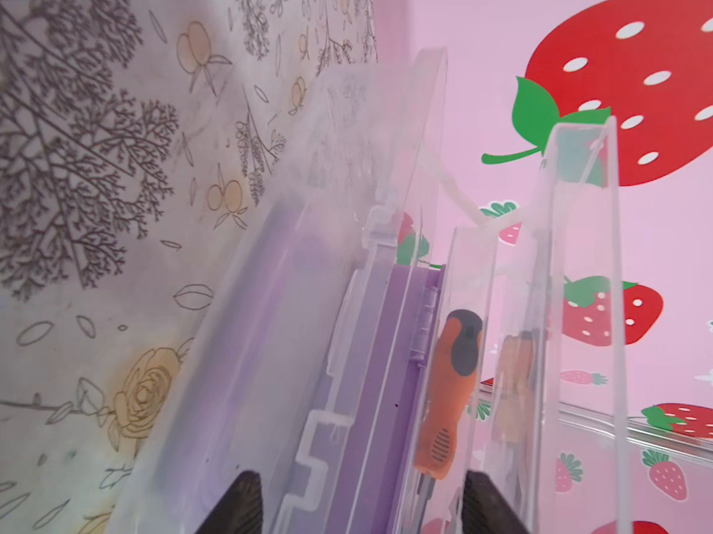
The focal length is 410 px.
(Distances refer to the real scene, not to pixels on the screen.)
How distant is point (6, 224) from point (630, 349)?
2.370 feet

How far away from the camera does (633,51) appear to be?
0.278 m

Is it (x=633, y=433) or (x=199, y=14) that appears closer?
(x=199, y=14)

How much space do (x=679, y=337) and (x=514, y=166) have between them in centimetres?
36.8

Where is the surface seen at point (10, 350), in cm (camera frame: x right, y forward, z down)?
(-7.1, 8.6, 1.6)

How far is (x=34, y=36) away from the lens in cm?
7.9

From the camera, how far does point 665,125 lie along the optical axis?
0.315 metres

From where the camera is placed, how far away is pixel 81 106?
9.0cm

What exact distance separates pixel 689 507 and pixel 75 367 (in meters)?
1.040

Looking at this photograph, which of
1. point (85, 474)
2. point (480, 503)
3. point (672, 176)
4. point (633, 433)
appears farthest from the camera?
point (633, 433)

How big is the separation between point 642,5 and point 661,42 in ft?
0.100

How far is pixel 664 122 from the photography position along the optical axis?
31.3 cm

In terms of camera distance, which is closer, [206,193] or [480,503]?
[480,503]

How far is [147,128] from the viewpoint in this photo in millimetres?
108

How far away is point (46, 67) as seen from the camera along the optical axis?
8.2cm

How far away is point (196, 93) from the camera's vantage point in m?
0.123

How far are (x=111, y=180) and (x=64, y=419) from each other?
5.6 cm

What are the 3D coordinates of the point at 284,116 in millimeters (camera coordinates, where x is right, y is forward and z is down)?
(-31, 175, -61)

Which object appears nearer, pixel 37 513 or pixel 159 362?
pixel 37 513

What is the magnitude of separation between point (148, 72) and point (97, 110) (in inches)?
0.71

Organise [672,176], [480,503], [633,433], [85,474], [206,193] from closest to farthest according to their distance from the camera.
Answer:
[480,503], [85,474], [206,193], [672,176], [633,433]

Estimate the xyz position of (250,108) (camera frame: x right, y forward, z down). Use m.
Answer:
(-0.039, 0.150, -0.054)

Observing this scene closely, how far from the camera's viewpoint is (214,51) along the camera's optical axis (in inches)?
5.00
